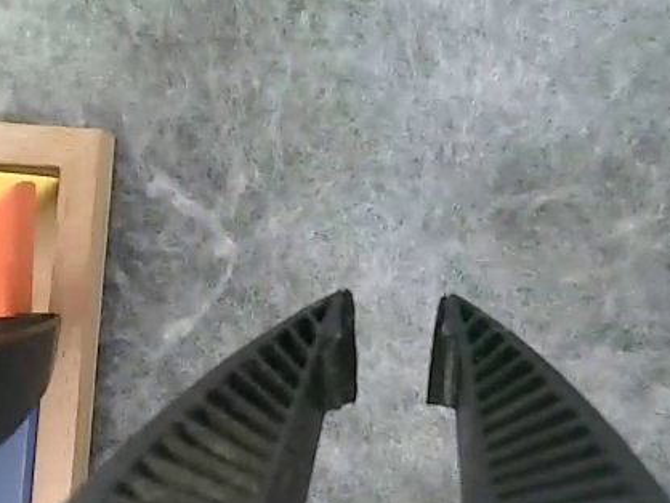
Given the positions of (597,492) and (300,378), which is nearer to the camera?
(597,492)

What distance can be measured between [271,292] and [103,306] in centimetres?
4.4

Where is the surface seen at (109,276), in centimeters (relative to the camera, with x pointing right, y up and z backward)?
(-5.9, -0.6, -19.9)

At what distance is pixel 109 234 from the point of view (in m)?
0.198

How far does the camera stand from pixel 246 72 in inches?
7.67

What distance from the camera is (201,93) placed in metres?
0.196

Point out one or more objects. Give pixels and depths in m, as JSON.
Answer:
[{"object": "tray", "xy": [84, 301], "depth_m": 0.192}]

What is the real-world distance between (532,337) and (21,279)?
0.129 meters

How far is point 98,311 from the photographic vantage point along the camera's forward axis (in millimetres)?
197

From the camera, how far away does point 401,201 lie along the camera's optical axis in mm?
191

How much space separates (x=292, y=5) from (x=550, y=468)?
0.473 feet

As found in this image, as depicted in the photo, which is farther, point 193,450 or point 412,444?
point 412,444

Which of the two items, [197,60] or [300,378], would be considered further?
[197,60]

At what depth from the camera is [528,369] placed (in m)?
0.110

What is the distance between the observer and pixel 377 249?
0.192 metres

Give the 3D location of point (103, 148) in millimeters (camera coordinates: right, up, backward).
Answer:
(-60, 27, -192)

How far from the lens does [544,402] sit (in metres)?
0.102

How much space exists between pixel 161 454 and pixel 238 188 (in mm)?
108
